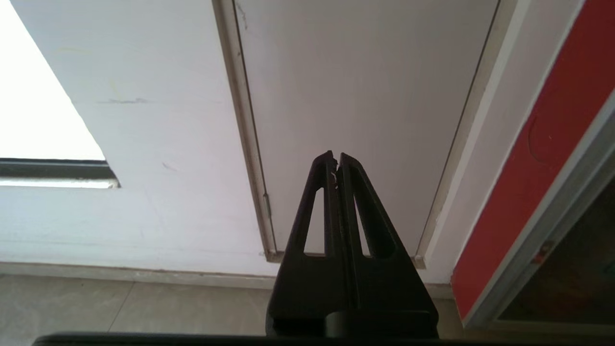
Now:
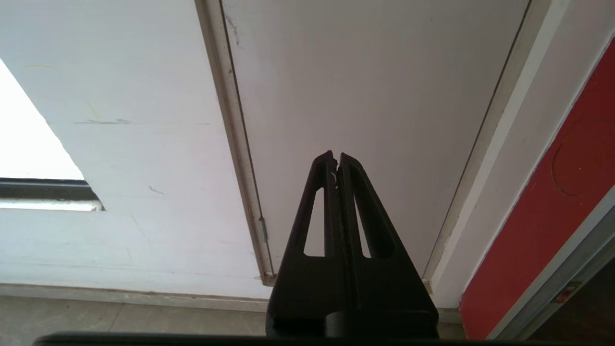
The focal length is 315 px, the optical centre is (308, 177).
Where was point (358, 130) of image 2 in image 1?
[354, 109]
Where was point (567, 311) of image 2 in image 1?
[544, 273]
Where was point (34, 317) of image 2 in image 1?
[51, 294]
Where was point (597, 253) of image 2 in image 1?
[566, 213]
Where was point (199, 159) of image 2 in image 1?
[209, 137]
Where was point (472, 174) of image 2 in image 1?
[458, 149]
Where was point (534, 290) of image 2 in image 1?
[514, 252]
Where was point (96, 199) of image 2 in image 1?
[113, 177]
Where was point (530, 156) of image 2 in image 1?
[510, 131]
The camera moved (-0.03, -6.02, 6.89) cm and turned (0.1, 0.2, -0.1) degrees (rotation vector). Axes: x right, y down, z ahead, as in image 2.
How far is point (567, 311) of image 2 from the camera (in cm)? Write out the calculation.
Same point in image 1: (544, 273)
Lens distortion: small
With the camera's turn undone = (544, 273) rotated by (-0.1, -0.2, 0.1) degrees = (542, 274)
Parallax in y = 274 - 311 = -37 px
Pixels from centre = 274 - 177 = 97 px
Depth = (focal length * move down - pixels from centre * move ahead) / parallax = (315 * (-6.02) - 97 * 6.89) / (-37) = (-1896.3 - 668.33) / (-37) = -2564.63 / (-37) = 69.3 cm
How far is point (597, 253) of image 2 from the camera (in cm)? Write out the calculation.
Same point in image 1: (566, 213)
Lens distortion: small
With the camera's turn undone = (566, 213) rotated by (-0.1, -0.2, 0.1) degrees = (564, 214)
Parallax in y = 214 - 253 = -39 px
Pixels from centre = 214 - 177 = 37 px
Depth = (focal length * move down - pixels from centre * move ahead) / parallax = (315 * (-6.02) - 37 * 6.89) / (-39) = (-1896.3 - 254.93) / (-39) = -2151.23 / (-39) = 55.2 cm
